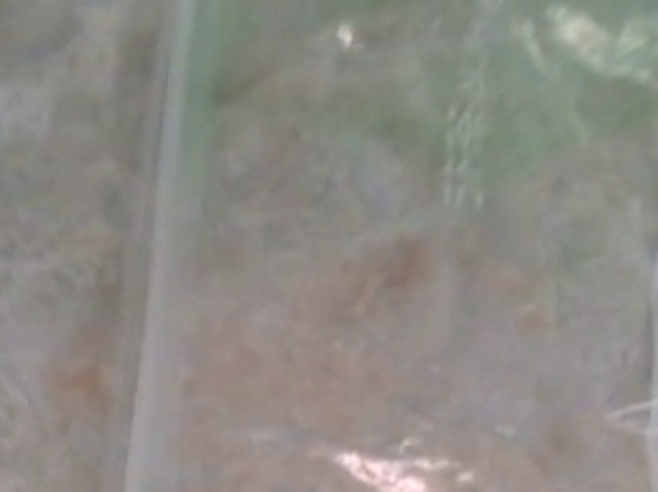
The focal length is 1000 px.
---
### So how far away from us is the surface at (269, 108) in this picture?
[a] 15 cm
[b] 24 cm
b

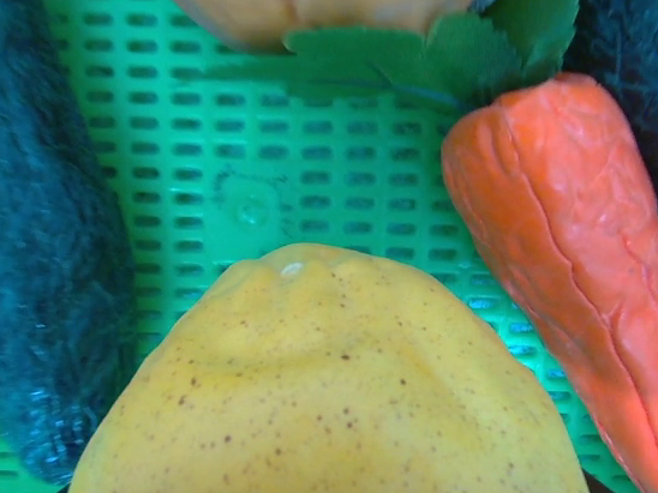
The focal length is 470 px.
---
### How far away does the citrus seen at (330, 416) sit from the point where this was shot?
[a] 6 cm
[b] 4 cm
a

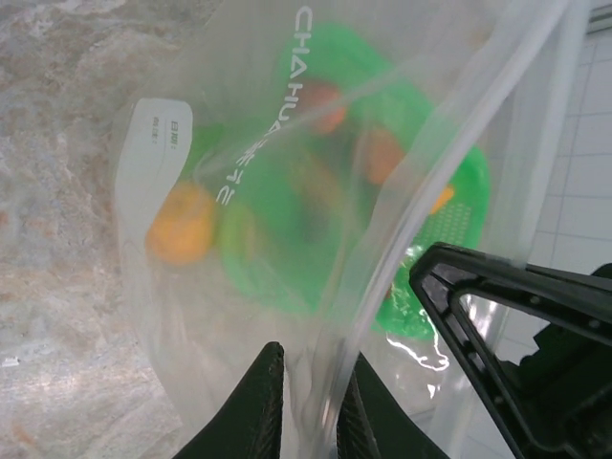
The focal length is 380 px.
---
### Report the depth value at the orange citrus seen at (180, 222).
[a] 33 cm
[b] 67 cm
a

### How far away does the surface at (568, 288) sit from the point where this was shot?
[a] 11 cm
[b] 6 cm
a

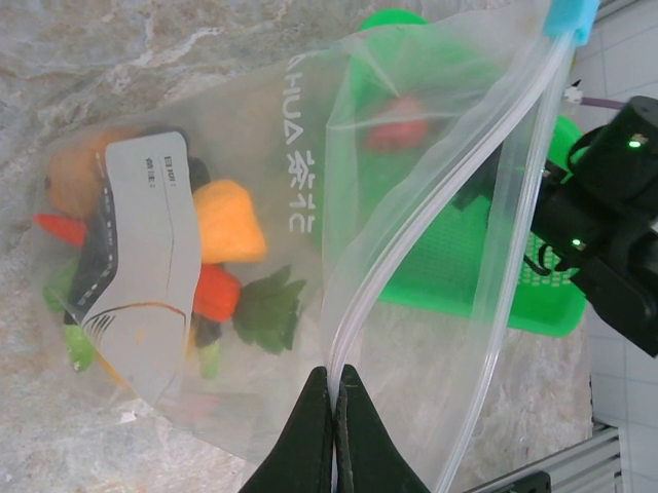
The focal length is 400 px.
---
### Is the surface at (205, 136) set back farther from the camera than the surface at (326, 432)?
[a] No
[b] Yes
b

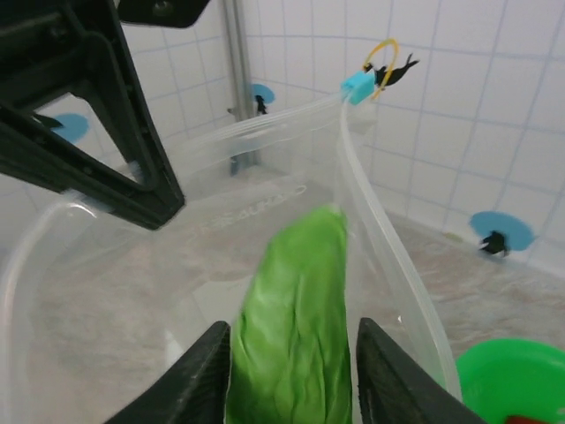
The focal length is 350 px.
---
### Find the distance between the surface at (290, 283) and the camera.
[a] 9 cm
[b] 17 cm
a

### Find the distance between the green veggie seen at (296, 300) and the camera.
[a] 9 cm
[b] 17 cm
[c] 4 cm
a

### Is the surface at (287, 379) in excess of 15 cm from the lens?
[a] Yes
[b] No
b

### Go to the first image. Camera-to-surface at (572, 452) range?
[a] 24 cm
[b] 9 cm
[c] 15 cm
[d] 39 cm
a

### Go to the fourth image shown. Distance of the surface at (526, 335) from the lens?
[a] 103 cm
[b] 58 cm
b

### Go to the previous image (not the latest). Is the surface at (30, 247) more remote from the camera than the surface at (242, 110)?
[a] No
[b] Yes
a

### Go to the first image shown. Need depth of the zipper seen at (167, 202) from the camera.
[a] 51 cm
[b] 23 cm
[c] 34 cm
b

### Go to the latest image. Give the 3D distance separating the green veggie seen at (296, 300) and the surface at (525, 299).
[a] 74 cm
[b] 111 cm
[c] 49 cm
c

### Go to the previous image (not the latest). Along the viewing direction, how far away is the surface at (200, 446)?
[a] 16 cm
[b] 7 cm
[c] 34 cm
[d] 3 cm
c

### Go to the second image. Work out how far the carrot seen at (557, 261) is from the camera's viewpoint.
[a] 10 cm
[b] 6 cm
a

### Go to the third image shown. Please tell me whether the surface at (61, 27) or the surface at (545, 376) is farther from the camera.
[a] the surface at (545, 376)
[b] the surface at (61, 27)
b

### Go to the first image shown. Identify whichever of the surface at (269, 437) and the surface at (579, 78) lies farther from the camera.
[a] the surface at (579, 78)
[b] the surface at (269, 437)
a

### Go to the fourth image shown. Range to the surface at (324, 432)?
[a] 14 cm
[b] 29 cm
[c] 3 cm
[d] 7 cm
d

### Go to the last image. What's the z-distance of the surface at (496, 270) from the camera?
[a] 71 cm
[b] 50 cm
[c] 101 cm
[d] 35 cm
b

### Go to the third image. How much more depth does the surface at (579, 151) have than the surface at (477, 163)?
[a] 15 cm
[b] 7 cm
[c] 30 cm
a

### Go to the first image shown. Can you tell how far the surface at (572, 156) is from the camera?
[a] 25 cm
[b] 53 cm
a

